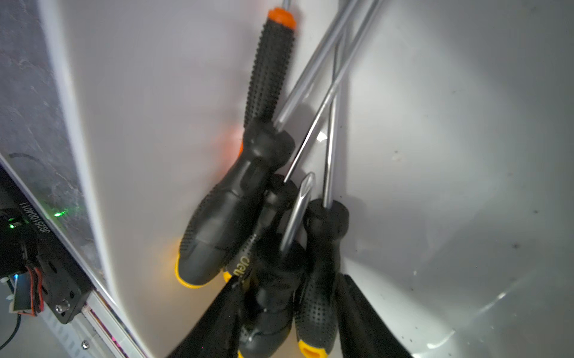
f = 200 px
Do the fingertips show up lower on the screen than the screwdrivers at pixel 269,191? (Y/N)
Y

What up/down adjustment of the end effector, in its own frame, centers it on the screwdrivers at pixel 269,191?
up 4.1 centimeters

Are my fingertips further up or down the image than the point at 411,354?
up

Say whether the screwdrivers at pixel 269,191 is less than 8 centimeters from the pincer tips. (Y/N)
Y

